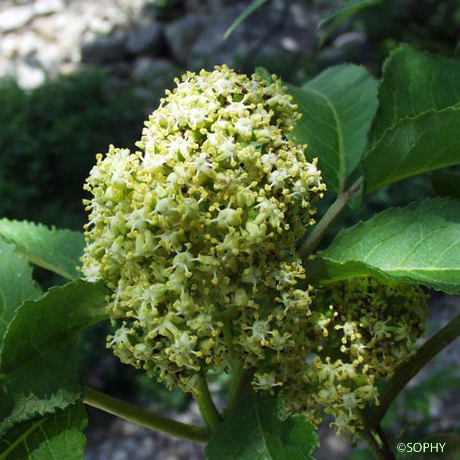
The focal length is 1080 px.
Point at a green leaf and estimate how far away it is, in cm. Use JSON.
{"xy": [336, 119], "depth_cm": 23.6}
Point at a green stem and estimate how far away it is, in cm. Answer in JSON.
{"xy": [144, 416], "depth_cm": 20.1}
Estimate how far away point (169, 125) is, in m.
0.19
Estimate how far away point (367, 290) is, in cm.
19.7
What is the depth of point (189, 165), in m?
0.18
